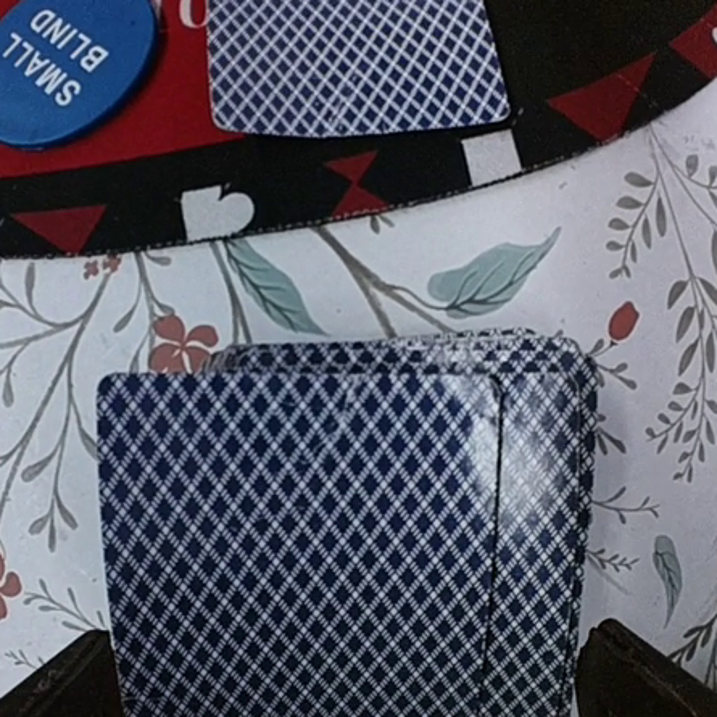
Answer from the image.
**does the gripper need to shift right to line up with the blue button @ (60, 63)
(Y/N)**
N

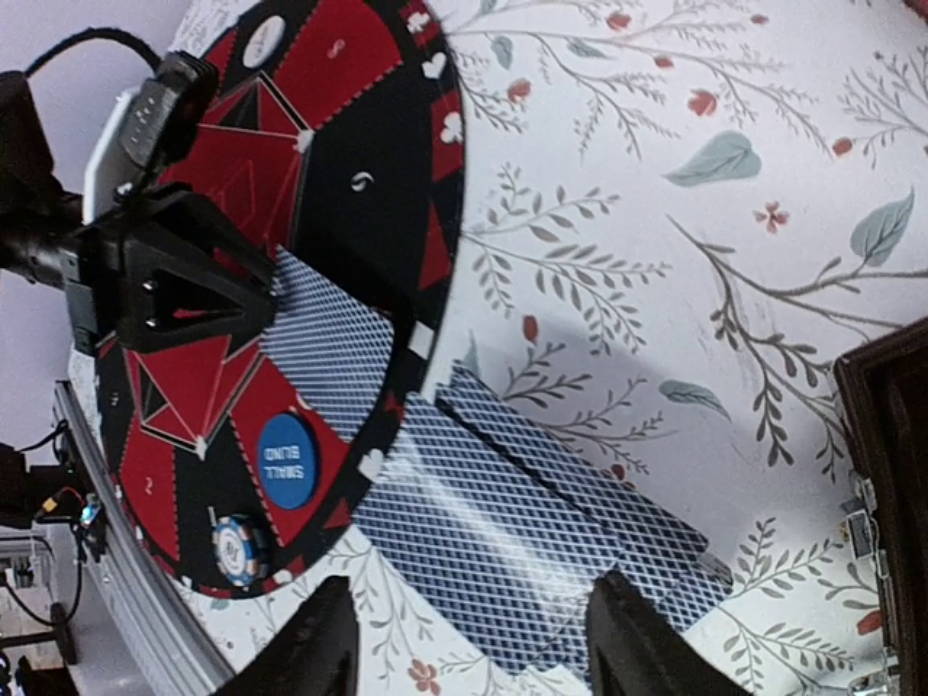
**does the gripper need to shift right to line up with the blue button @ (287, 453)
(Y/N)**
N

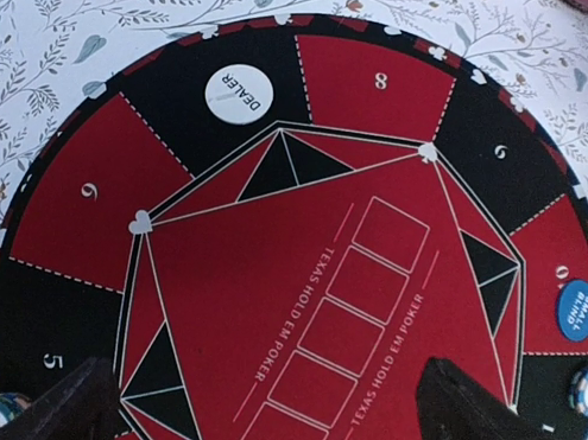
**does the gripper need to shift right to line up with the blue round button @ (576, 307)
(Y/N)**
Y

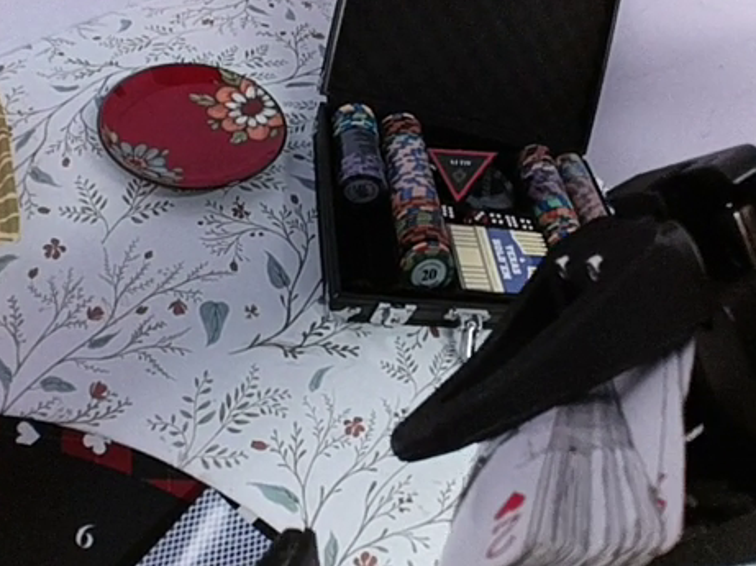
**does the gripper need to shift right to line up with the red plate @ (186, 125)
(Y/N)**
N

